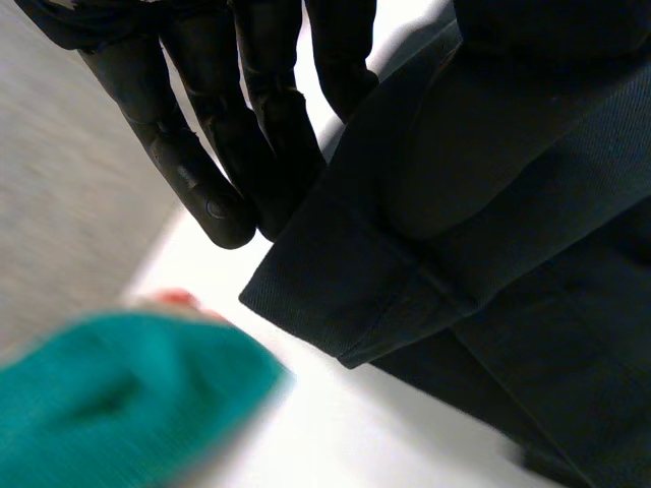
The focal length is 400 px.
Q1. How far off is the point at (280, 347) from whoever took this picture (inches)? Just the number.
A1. 12.5

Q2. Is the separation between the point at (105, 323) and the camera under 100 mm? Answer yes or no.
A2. no

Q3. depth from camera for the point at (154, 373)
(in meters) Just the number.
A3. 0.262

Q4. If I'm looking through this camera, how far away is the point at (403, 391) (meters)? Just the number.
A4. 0.240

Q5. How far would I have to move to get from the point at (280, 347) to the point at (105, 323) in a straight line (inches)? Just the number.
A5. 5.1

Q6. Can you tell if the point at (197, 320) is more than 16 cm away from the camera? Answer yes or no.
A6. yes

